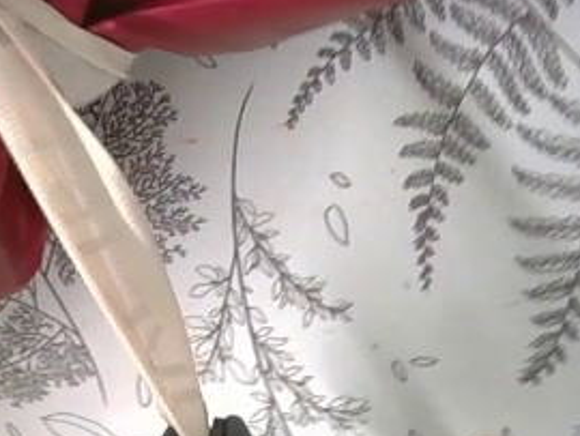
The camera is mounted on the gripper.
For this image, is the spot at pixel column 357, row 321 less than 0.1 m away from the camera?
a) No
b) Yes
a
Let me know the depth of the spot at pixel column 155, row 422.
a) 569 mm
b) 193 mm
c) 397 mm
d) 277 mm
b
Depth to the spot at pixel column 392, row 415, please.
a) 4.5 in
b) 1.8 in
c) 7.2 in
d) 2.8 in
c
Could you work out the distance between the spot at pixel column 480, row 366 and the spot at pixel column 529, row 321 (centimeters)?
1.4 cm
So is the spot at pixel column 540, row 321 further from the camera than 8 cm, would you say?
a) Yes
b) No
a
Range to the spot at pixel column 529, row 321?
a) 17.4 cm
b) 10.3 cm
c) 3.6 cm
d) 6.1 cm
a
